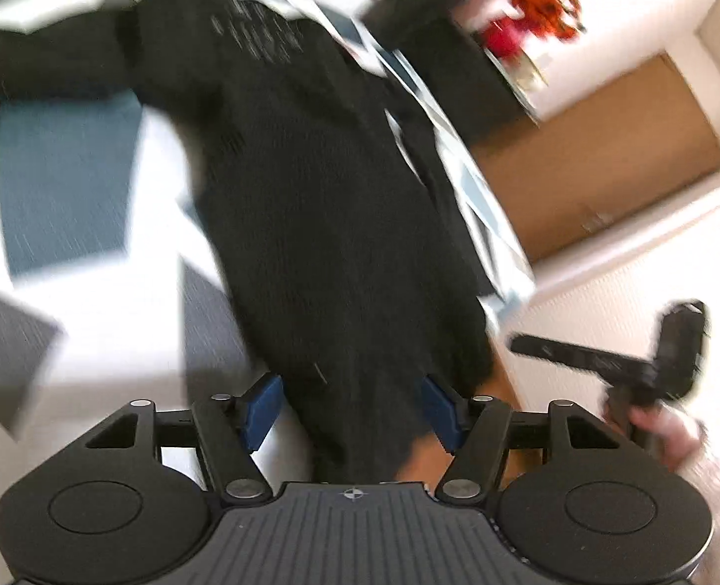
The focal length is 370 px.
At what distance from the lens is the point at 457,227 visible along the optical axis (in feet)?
1.445

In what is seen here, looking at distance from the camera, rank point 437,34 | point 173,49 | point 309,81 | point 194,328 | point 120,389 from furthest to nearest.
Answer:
point 437,34 > point 309,81 > point 173,49 > point 194,328 > point 120,389

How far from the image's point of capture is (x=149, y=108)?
18.5 cm

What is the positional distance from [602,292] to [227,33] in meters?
1.889

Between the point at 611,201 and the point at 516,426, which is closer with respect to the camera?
the point at 516,426

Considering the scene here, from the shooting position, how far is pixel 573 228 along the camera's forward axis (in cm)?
198.7

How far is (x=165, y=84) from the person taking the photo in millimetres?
192

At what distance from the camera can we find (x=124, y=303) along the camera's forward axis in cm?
14.1

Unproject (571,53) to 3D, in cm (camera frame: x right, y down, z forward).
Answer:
(95.2, -106.1, 118.8)

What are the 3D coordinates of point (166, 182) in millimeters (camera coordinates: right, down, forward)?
(-108, -61, 180)

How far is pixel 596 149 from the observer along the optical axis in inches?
70.18

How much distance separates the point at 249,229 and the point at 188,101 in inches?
4.10

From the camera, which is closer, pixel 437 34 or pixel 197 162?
pixel 197 162

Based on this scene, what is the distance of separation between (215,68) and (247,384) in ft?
0.691

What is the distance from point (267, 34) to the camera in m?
0.308

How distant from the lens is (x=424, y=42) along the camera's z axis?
2.152 feet

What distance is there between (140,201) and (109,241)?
3.0cm

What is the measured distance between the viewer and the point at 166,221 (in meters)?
0.172

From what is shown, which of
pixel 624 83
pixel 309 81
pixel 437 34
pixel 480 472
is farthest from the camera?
pixel 624 83

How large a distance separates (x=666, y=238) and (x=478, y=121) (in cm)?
139.9

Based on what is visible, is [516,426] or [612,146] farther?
[612,146]

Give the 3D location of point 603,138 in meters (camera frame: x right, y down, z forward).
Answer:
(1.481, -0.932, 1.738)
